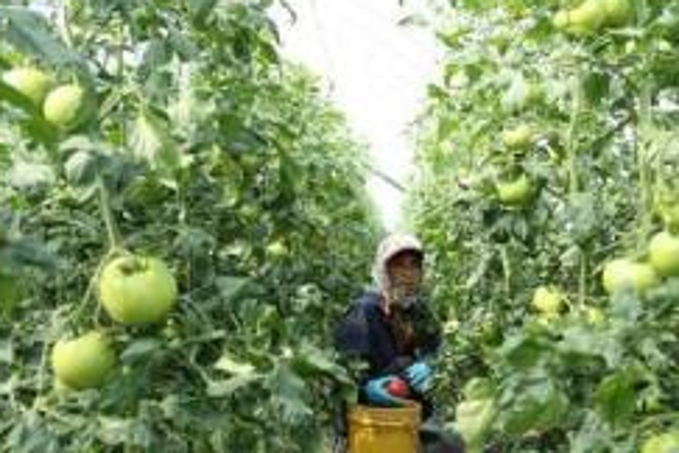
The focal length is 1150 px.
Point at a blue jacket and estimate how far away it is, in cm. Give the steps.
Position in the image: (387, 336)
Edge pixels: (336, 334), (440, 339)
Size in pixels = √((440 - 336)² + (339 - 334)²) = 104 px
True size ≈ 42.3 cm
Distance = focal length · true size / size in pixels = 1150 · 42.3 / 104 = 467.7 cm
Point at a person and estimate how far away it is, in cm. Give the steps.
Position in the image: (392, 328)
Edge pixels: (389, 404), (398, 236)
Size in pixels = √((398 - 389)² + (404 - 236)²) = 168 px
True size ≈ 69.5 cm
Distance = focal length · true size / size in pixels = 1150 · 69.5 / 168 = 475.7 cm
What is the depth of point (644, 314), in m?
1.616
